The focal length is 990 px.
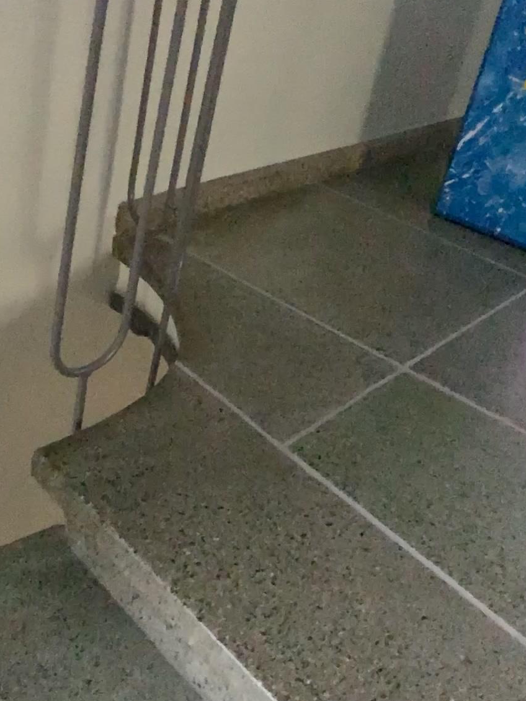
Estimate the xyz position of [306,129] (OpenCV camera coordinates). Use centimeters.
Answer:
(11, -58, 258)

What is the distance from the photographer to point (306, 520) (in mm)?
1450

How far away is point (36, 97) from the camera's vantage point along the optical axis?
1806 millimetres

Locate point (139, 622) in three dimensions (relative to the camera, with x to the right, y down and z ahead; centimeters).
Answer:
(-18, 39, 140)

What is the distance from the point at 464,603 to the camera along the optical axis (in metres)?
1.37

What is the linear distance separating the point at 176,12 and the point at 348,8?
124cm

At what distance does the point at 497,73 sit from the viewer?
97.4 inches

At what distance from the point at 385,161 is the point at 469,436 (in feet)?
4.71

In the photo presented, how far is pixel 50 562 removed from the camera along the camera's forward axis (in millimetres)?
1496

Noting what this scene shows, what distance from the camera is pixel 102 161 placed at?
2018mm

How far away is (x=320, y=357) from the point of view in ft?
6.15

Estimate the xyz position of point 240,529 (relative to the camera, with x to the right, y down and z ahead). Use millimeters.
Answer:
(-31, 254, 1404)

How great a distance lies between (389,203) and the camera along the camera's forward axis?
2.71 meters

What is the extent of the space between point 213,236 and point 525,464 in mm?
910

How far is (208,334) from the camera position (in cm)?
187
